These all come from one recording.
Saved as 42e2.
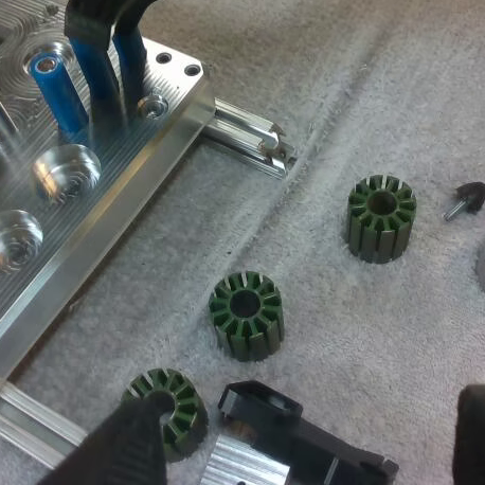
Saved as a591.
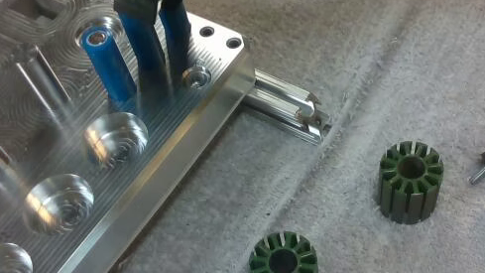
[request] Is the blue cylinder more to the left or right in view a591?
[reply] left
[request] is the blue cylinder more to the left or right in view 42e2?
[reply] left
